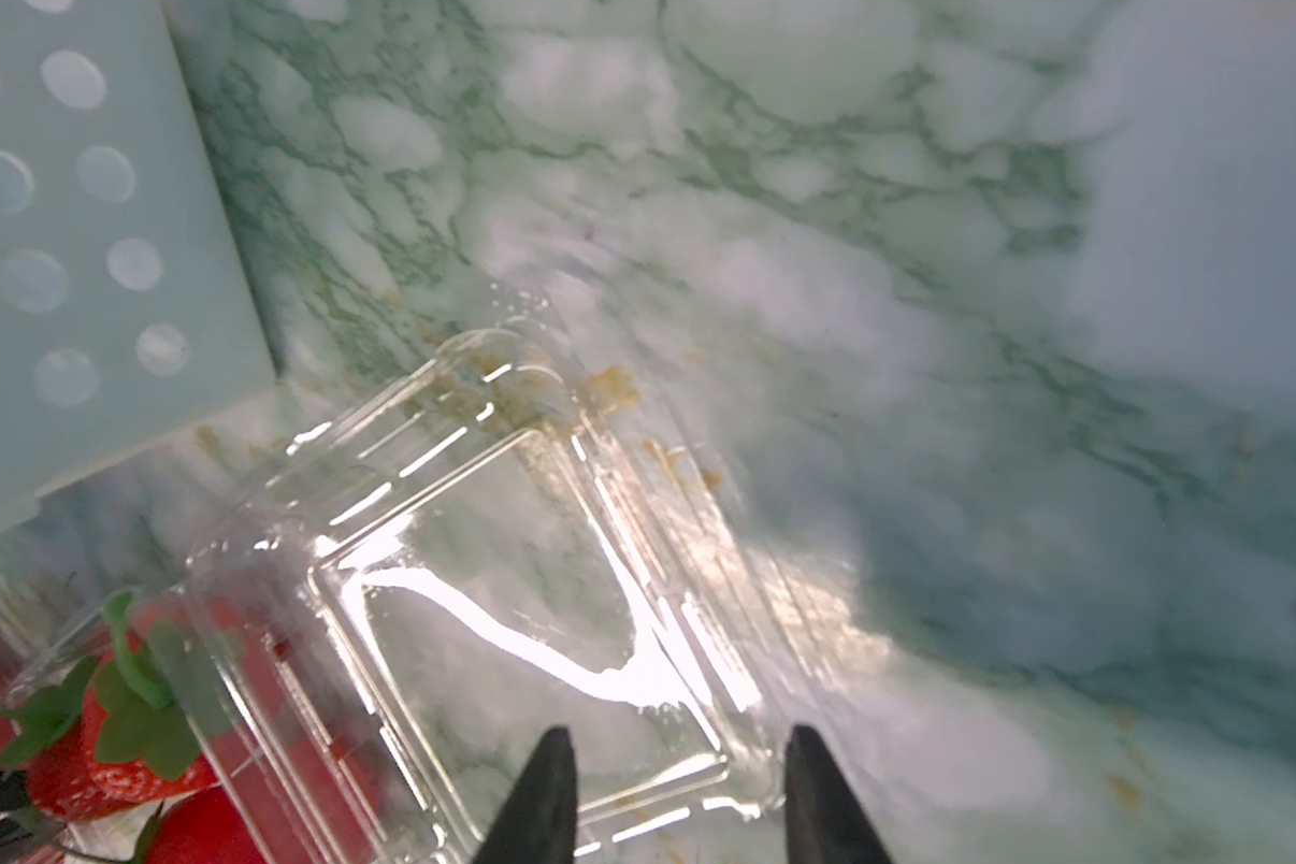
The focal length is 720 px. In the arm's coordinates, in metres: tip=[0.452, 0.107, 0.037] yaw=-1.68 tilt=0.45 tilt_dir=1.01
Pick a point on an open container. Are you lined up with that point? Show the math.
Open container: at (513, 609)
Going straight down, the gripper lands at: (714, 652)
Error right in the image ~ -0.040 m
Error up in the image ~ -0.003 m
Image right, in the arm's axes = (cos(yaw), sin(yaw)) = (cos(-1.68), sin(-1.68)) = (-0.109, -0.994)
Image up, in the arm's axes = (-sin(yaw), cos(yaw)) = (0.994, -0.109)
Move = error right * image right + error up * image up = -0.040 * (-0.109, -0.994) + (-0.003) * (0.994, -0.109) = (0.001, 0.040) m
Target = tip + move = (0.452, 0.107) + (0.001, 0.040) = (0.453, 0.147) m
Distance to move = sqrt(0.001**2 + 0.040**2) = 0.040 m
Lined up (within 0.02 m)? 0.040 >= 0.02, so no
